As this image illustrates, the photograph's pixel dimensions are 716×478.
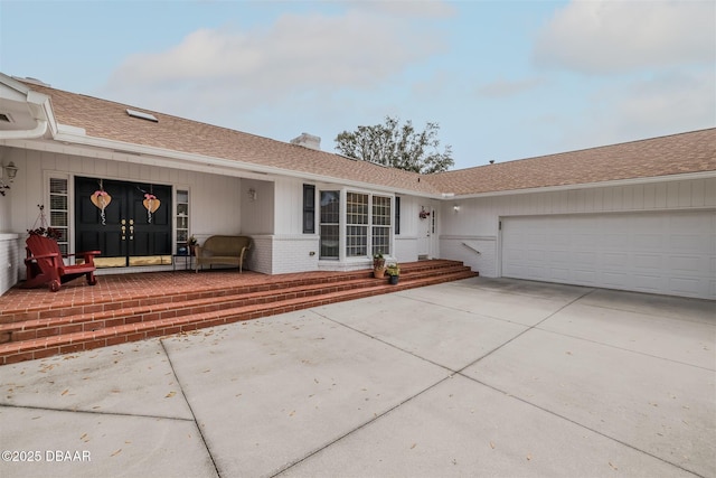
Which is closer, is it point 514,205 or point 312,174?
point 312,174

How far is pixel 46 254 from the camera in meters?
4.67

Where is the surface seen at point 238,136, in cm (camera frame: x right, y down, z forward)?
(-338, -292, 822)

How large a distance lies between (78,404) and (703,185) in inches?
450

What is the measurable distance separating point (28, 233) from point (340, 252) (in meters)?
6.20

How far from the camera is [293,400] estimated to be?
8.48 feet

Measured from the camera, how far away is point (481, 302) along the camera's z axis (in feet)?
21.0

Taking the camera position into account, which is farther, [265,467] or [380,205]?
[380,205]

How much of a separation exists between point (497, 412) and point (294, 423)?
1.69m

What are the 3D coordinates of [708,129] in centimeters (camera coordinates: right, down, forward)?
(988, -309, 816)

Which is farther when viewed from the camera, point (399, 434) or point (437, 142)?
point (437, 142)

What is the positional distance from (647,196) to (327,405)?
30.6 ft

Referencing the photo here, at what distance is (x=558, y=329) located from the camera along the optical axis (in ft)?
15.4

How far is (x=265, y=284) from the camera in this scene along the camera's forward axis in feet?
19.2

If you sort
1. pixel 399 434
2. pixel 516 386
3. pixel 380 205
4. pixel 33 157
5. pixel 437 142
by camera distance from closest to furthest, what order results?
pixel 399 434 → pixel 516 386 → pixel 33 157 → pixel 380 205 → pixel 437 142

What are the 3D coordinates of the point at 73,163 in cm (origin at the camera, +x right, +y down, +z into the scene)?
(-591, -156, 601)

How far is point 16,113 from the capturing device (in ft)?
11.8

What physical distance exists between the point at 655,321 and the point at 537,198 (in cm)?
485

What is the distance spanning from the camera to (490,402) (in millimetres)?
2611

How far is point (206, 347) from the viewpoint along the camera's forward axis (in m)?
3.76

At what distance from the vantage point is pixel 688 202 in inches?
269

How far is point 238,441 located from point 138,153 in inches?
209

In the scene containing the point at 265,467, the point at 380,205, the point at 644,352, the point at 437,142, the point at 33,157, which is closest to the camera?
the point at 265,467
